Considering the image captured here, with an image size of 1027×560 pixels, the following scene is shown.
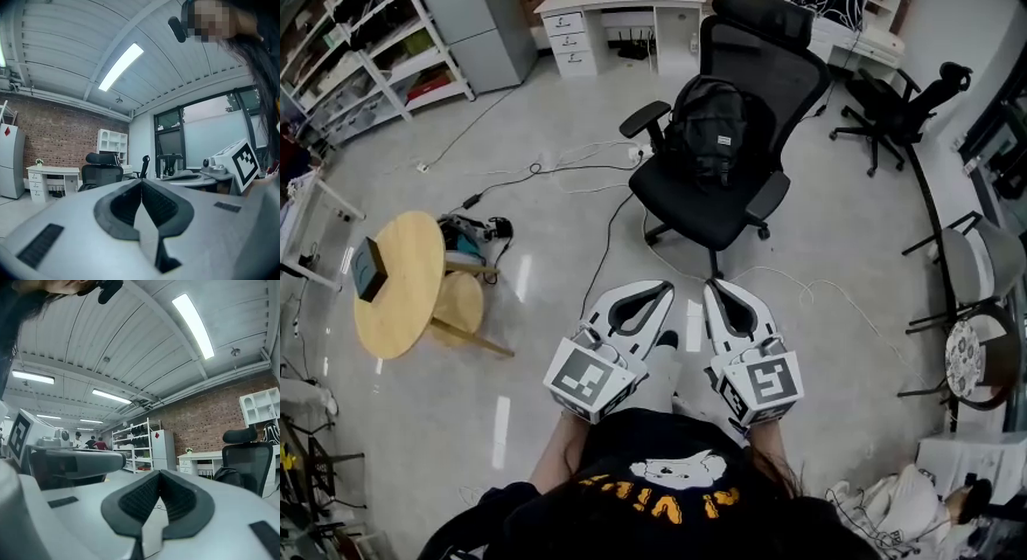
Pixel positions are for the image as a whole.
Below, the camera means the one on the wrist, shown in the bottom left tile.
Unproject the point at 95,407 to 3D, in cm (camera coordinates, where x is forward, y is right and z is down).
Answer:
(382.0, -187.4, -53.7)

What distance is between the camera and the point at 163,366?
1948 millimetres

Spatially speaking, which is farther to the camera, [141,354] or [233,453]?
[141,354]

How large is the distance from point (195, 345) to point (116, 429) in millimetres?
5401

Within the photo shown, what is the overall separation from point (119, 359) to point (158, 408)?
220.6 cm

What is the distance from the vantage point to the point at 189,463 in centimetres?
179.3

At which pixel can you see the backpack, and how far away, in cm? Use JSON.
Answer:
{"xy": [229, 477], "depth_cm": 42.7}

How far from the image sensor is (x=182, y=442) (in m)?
2.528

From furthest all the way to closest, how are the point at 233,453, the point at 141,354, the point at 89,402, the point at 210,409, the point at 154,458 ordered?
the point at 89,402 > the point at 154,458 > the point at 210,409 > the point at 141,354 > the point at 233,453

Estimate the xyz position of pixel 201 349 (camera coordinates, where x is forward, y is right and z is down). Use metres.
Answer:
(1.099, 0.935, -1.179)

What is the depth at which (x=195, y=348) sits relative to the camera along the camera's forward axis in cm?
135.3

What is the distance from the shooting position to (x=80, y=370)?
6.140 ft

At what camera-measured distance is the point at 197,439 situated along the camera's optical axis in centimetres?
217.3

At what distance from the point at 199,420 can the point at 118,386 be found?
2.377m

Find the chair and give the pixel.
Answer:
(249, 457)

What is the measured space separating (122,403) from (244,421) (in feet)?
13.011

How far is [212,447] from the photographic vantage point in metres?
1.826

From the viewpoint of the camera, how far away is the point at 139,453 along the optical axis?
11.716ft

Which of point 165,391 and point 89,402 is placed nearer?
point 165,391
